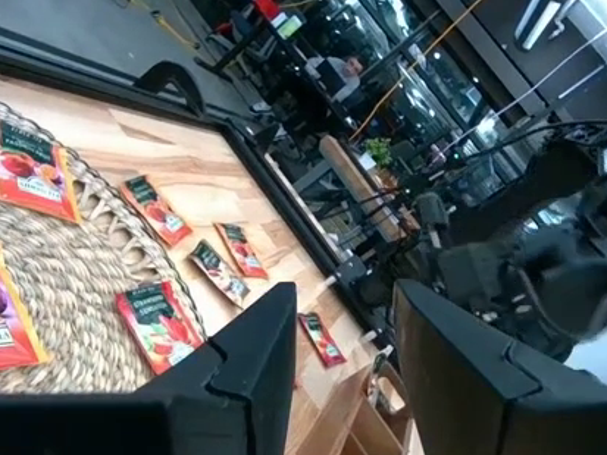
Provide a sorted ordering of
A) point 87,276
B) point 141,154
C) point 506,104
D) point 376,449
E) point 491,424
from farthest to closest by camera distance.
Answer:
point 506,104 → point 141,154 → point 376,449 → point 87,276 → point 491,424

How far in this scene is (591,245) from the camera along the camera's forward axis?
375mm

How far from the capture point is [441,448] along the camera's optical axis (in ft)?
0.262

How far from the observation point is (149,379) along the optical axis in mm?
307

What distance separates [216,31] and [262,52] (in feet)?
1.634

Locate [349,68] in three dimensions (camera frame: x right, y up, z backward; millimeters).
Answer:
(343, 1204, -3574)

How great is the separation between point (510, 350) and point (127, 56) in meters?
3.303

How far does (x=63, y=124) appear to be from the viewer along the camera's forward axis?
16.64 inches

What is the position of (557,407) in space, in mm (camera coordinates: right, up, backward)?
(28, -20, -52)

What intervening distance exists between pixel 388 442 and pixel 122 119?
1.446 ft

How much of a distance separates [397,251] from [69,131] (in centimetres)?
48.2

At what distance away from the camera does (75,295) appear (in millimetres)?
299

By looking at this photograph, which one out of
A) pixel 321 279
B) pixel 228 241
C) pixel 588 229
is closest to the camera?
pixel 588 229

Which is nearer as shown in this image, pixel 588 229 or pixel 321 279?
pixel 588 229

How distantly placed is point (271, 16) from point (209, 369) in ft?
13.241

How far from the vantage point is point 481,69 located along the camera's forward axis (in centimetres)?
350.6

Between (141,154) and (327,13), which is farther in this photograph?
(327,13)

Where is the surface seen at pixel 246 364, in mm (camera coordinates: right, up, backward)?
(-8, -19, -68)

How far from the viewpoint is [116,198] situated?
1.350 feet

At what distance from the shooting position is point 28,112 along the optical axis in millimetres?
390

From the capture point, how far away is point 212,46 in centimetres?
396.0

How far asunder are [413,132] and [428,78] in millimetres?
433

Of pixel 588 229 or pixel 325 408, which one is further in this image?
pixel 325 408
